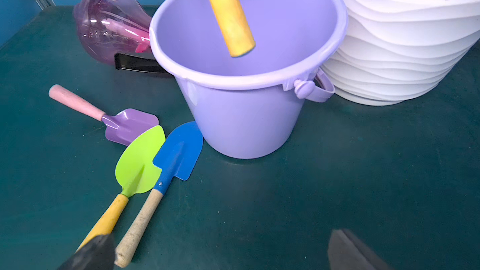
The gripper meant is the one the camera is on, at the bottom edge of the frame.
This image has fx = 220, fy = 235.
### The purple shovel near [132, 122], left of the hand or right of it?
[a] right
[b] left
b

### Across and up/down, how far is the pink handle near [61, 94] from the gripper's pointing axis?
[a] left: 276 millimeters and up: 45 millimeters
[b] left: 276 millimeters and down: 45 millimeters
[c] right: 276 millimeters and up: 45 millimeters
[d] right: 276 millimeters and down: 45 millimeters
b

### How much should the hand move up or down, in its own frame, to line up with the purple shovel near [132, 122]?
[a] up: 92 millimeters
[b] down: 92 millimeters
b

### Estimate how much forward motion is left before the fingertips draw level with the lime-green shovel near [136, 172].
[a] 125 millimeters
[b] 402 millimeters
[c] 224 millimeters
c

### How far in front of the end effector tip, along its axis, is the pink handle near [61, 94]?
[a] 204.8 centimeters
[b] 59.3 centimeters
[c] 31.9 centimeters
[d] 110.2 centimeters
c

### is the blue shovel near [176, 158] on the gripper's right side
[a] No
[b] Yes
a

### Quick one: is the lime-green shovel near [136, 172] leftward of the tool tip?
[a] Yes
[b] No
a

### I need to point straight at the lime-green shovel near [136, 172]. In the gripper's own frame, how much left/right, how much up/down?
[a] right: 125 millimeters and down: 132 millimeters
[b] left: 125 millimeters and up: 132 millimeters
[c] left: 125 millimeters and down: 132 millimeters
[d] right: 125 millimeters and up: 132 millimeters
c

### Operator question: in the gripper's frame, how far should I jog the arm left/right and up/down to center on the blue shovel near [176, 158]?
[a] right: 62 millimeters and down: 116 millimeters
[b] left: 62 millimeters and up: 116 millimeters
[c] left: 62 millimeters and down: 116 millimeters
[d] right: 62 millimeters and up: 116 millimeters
c

